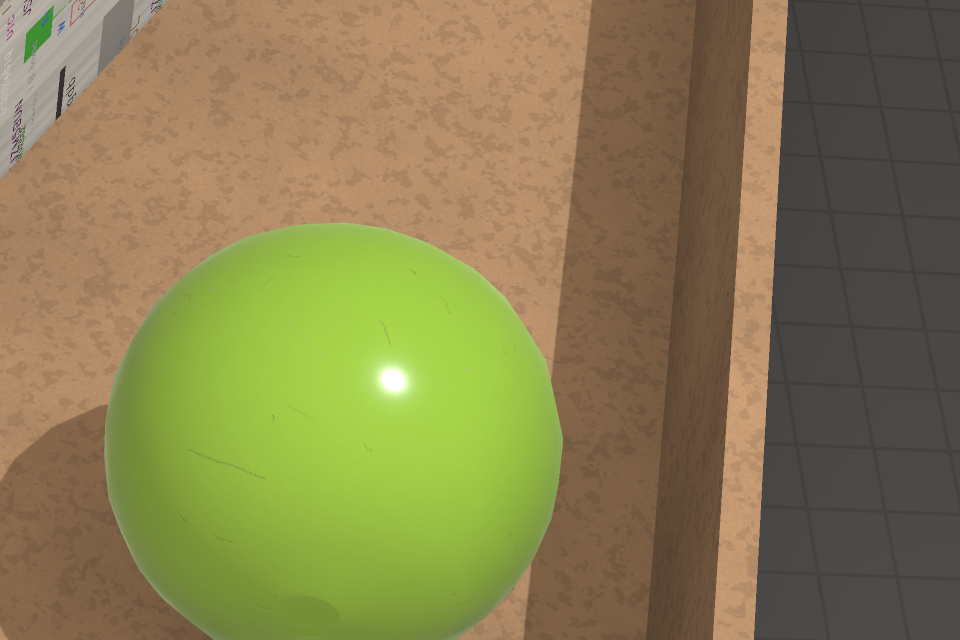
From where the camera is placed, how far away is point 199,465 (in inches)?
23.03

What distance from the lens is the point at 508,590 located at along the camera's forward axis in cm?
61.5

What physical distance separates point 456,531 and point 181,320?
0.059m

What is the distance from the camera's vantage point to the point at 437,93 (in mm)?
736

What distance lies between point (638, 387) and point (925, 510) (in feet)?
0.201

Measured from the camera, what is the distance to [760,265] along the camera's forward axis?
62.0cm

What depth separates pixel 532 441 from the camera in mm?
599

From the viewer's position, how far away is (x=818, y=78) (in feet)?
2.498

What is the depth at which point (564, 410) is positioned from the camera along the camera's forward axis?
0.685 meters

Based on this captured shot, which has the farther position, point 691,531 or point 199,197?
point 199,197

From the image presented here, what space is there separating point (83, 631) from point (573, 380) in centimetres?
11.6

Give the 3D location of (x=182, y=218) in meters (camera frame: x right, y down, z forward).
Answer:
(-0.060, -0.020, 0.702)

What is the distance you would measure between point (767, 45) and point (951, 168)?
0.350ft

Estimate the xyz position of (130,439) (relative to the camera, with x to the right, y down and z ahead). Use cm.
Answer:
(-5.9, 2.0, 59.7)

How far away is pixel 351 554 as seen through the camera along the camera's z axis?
58.4cm

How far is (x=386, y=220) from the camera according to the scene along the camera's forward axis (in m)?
0.710

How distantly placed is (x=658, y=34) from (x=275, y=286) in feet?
0.624

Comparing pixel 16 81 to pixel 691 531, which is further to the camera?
pixel 16 81

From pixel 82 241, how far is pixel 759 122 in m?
0.141

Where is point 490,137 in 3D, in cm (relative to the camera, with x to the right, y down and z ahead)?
(0.2, -3.8, 73.0)
